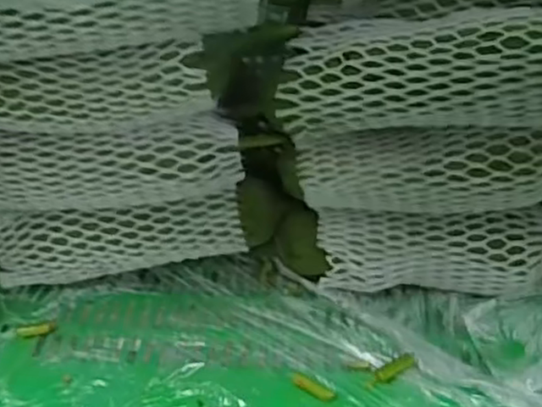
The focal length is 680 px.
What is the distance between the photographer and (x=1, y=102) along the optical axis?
0.509m

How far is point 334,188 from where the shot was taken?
0.557m

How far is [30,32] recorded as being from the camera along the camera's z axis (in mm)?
463

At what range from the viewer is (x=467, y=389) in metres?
0.506

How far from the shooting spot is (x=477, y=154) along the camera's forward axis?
20.09 inches

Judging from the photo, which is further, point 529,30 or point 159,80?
point 159,80

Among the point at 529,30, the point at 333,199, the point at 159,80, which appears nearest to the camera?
the point at 529,30

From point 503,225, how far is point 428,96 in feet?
0.452

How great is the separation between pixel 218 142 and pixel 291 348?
0.178 m

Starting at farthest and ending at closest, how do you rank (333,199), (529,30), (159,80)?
(333,199) → (159,80) → (529,30)

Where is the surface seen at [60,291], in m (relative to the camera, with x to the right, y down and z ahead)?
(-0.192, 0.080, 0.617)

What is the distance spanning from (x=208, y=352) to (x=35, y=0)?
0.977ft

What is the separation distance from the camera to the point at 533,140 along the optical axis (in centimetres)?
49.7

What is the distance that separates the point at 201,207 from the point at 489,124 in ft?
0.793

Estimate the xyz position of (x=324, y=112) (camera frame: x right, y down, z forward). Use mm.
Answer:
(41, -70, 521)

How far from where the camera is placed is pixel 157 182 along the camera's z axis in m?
0.543

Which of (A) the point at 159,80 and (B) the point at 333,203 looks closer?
(A) the point at 159,80

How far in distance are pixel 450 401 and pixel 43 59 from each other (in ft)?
1.286

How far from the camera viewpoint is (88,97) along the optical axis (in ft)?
1.679

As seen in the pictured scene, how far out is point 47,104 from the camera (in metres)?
0.512

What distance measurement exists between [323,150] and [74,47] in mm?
209

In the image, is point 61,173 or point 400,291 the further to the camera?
point 400,291

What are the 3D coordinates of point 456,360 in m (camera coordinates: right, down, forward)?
(0.144, 0.122, 0.533)
